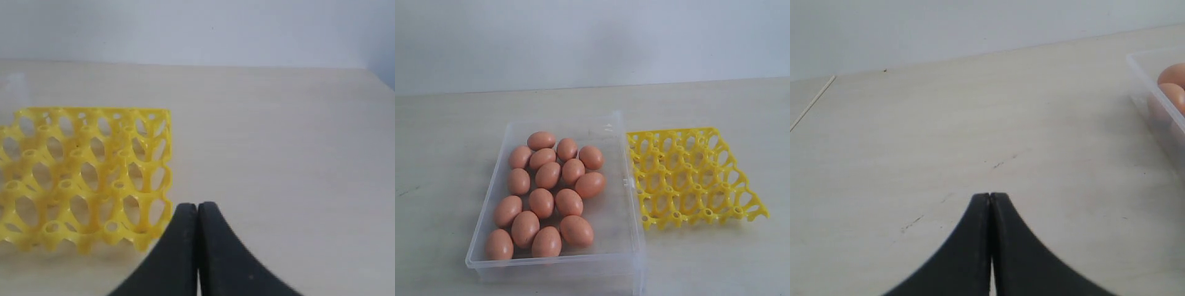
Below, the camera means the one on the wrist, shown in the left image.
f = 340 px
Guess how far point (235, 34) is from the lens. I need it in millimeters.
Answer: 659 mm
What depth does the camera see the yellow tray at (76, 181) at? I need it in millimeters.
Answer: 339 mm
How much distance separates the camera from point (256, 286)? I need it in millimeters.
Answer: 70 mm
